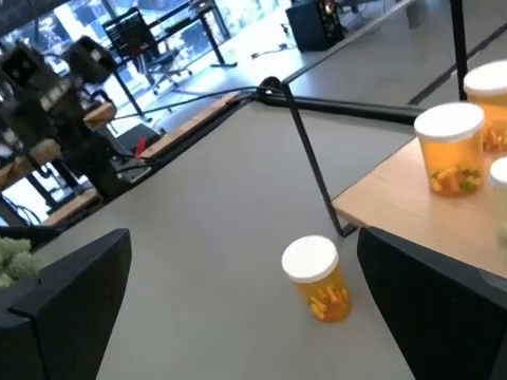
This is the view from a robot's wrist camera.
Query: How should the gripper move laterally to line up with the yellowish bottle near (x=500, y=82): to the right or to the left?
Result: Right
Query: is the white bottle cap near (x=450, y=121) left of the gripper?
Result: No
